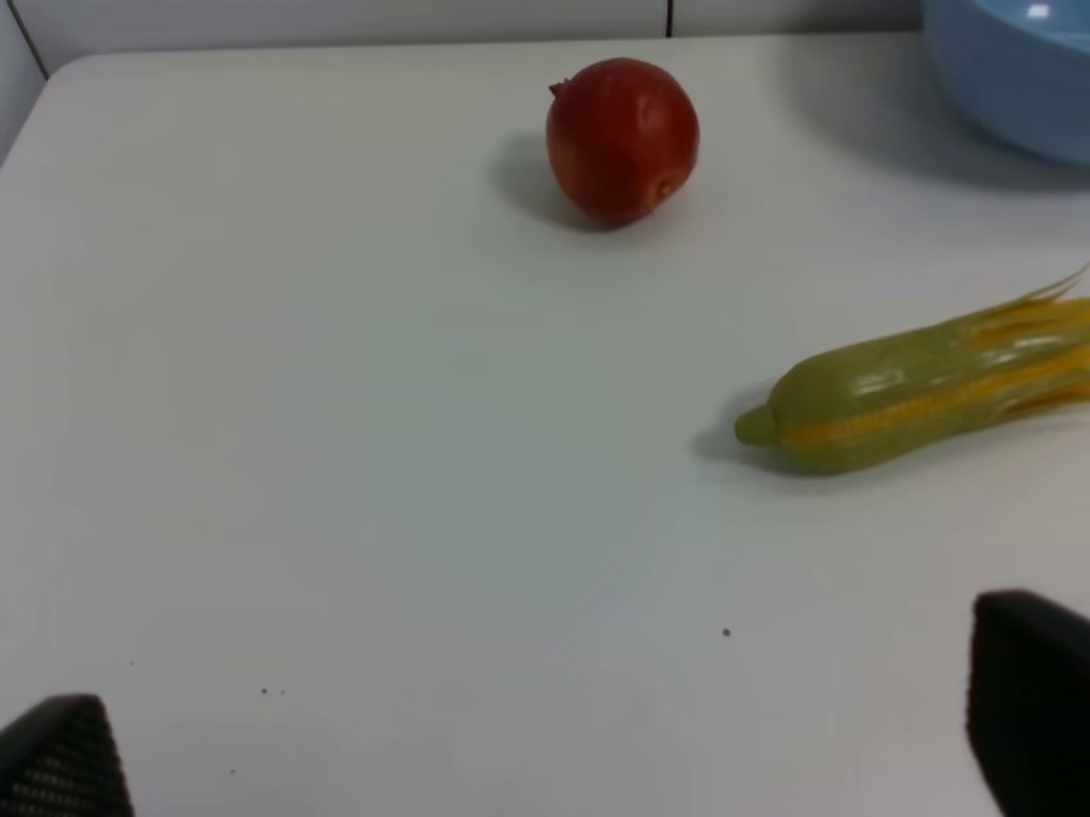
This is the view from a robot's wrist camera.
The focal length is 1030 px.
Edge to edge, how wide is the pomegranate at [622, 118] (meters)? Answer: My estimate is 0.066 m.
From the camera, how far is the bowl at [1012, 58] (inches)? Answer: Somewhere near 18.3 in.
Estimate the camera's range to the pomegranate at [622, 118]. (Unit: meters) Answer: Roughly 0.431 m from the viewpoint.
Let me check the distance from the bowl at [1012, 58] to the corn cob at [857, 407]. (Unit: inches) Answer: Roughly 8.4 in.
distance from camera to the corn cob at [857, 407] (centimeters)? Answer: Looks like 35.6 cm.
